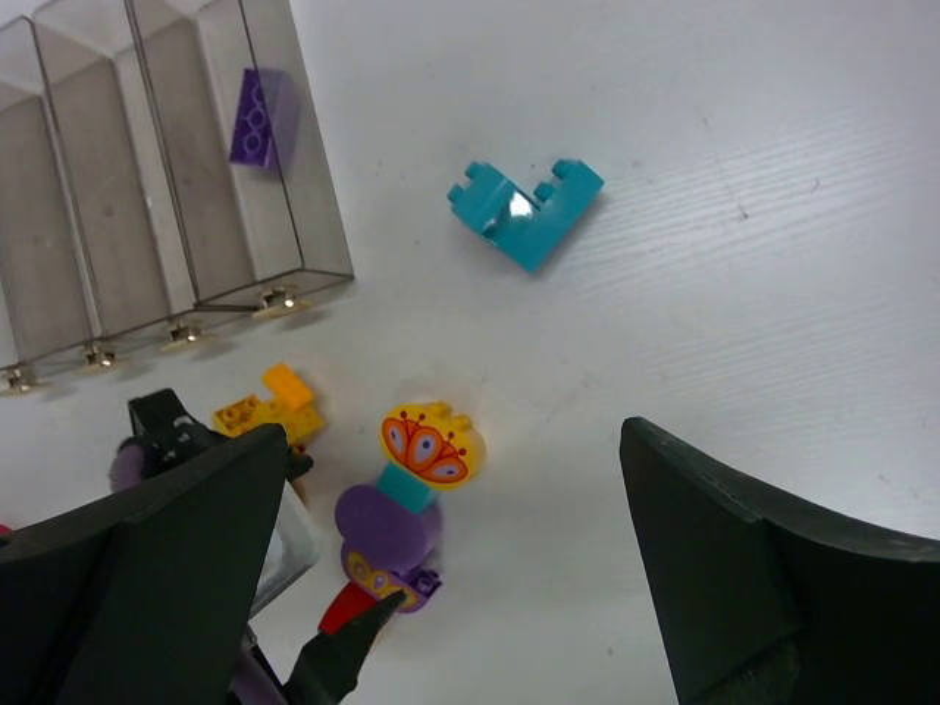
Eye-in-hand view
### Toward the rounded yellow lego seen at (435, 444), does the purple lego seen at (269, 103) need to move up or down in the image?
down

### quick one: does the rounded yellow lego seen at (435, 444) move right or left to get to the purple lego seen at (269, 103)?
left

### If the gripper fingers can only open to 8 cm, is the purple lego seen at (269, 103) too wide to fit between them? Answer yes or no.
no

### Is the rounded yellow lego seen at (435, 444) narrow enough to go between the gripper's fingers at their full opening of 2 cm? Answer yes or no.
no

